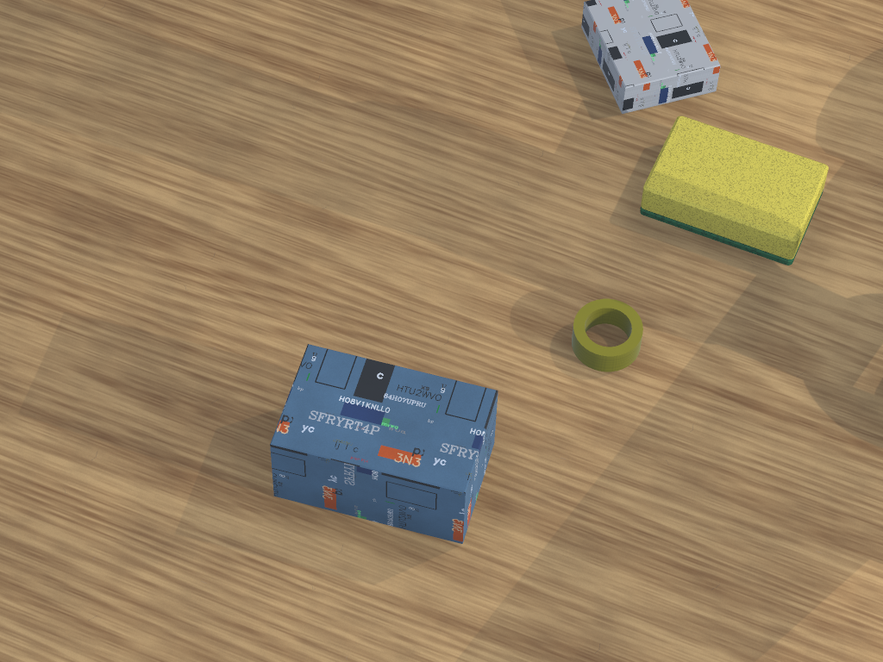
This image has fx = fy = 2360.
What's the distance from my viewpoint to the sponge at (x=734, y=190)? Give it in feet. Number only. 5.4
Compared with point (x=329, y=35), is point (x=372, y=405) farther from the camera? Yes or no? no
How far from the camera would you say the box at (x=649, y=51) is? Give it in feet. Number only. 5.6
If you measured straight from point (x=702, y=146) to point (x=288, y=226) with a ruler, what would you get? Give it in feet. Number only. 1.0
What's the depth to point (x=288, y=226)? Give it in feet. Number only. 5.4
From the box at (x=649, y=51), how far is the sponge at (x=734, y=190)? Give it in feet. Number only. 0.5
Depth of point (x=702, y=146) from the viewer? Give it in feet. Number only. 5.5
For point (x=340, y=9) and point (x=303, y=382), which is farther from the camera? point (x=340, y=9)
